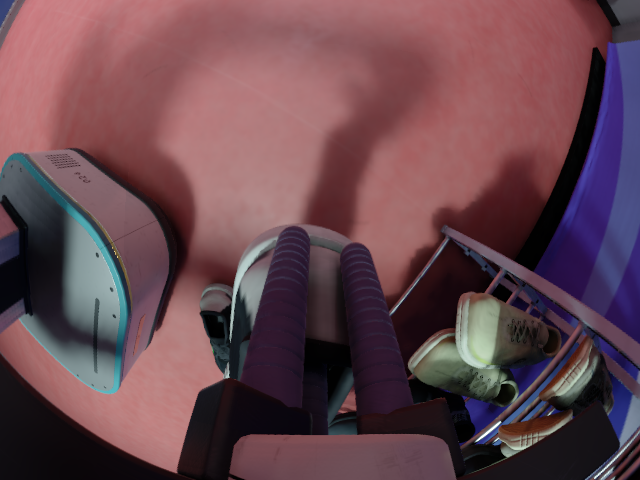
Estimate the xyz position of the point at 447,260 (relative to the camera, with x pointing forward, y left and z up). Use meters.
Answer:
(0.598, -0.336, -0.054)

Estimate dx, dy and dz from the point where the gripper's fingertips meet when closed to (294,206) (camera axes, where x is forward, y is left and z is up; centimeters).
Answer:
(39.0, 5.5, 8.1)

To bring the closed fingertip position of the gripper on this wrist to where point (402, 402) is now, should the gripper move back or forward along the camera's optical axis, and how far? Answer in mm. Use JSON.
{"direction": "back", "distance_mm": 86}

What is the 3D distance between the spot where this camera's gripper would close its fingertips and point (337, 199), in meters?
0.41

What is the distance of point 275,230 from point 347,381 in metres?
0.10

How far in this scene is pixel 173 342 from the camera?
2.039 feet

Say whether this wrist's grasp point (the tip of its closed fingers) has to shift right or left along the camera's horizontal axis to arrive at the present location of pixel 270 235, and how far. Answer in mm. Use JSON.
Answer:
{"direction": "left", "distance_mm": 30}

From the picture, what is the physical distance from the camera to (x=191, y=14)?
0.37 meters

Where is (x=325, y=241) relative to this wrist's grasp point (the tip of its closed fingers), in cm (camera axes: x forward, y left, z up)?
(0.7, -0.3, 0.9)

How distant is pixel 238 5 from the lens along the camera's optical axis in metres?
0.38

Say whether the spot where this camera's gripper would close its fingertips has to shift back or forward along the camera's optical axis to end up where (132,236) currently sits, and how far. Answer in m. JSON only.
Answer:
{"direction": "forward", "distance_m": 0.199}

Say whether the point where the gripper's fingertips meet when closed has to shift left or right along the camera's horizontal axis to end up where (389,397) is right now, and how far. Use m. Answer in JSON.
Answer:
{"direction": "right", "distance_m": 0.019}

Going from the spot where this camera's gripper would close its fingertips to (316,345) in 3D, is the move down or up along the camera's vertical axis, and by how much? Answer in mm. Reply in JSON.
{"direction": "down", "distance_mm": 29}

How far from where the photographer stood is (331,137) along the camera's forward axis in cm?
49.3

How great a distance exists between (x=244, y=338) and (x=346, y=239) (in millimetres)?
90

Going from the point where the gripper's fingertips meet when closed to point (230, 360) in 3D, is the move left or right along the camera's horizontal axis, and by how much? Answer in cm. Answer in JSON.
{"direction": "left", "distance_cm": 5.3}

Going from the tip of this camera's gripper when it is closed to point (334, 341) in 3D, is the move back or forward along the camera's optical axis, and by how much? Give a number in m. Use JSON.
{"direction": "back", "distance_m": 0.047}

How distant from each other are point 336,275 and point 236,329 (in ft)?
0.20

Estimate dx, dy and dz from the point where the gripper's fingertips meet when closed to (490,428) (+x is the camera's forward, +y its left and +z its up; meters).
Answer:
(0.070, -0.230, -0.245)

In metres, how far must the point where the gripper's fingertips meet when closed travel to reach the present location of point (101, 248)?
0.35
